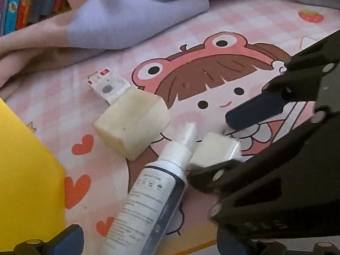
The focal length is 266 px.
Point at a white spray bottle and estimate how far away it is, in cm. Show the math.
Pixel: (147, 202)
Edge pixels: (132, 186), (178, 208)
Span in pixels = sqrt((178 - 132)^2 + (208 - 186)^2) = 51 px
Real span ≈ 3.2 cm
Depth = focal length * real span / span in pixels = 266 * 3.2 / 51 = 16.7 cm
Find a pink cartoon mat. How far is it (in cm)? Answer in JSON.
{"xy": [222, 24], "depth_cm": 29.6}
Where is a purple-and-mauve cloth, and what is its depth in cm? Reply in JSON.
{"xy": [144, 11], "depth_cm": 29.2}
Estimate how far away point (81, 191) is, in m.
0.218
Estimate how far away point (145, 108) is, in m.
0.208
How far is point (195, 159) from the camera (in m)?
0.174
